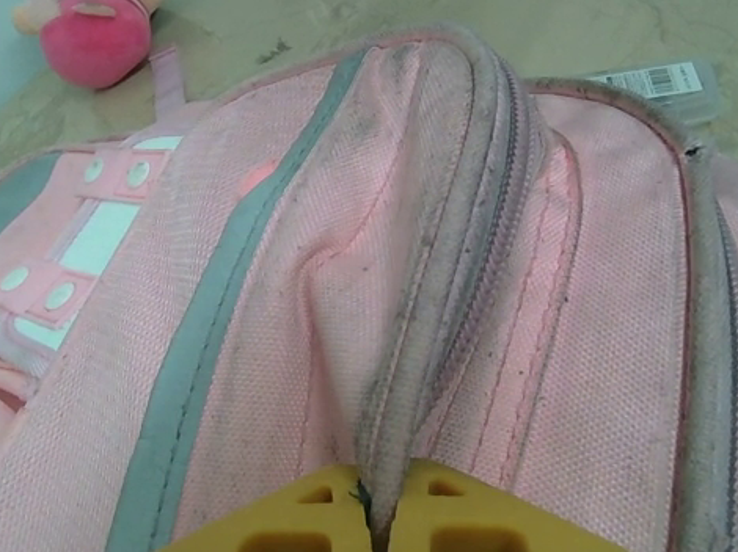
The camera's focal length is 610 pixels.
Estimate depth: the label strip located at (653, 80). [cm]
34.0 cm or so.
How far does the camera sit from the bag located at (504, 287) in cm?
Somewhere near 10.2 cm.
Find the distance between the doll located at (98, 3) and the camera. [cm]
Its depth is about 48.3 cm.
How far into the scene is the spot at pixel (269, 287), counting from the camera in cm?
Somewhere near 11.9 cm.
Looking at this photo, what's the depth of the spot at pixel (517, 105) in cm?
That's 11.0 cm.
How far does the spot at pixel (423, 344) lie from the point of view of this shot in cm?
8.6 cm or so.
Would you say the spot at pixel (159, 261) or the spot at pixel (328, 198) is farther from the camera?
That's the spot at pixel (159, 261).
